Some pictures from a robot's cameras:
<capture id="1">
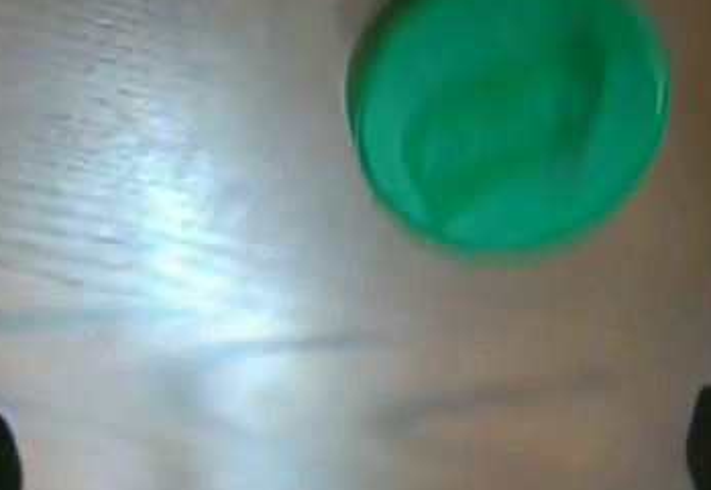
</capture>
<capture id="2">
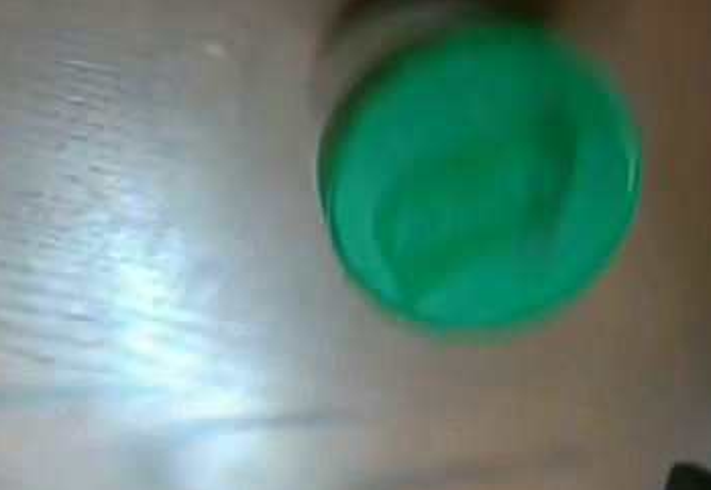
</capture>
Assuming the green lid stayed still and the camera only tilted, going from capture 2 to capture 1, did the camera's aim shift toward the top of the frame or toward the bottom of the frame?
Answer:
toward the bottom of the frame
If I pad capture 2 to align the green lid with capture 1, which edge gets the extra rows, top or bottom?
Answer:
bottom
